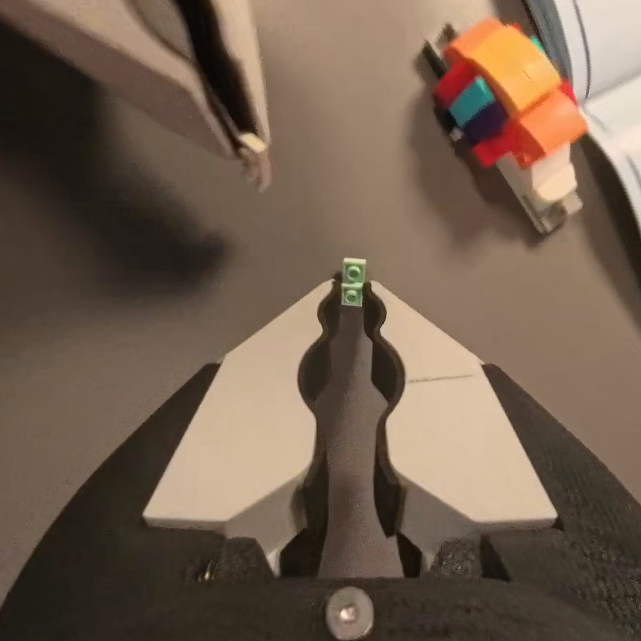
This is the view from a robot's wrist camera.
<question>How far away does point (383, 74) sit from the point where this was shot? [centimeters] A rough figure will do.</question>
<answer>Close to 15 cm.</answer>
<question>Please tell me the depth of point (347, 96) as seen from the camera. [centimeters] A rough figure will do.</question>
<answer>15 cm.</answer>
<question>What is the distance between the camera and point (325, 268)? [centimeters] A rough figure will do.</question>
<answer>16 cm.</answer>
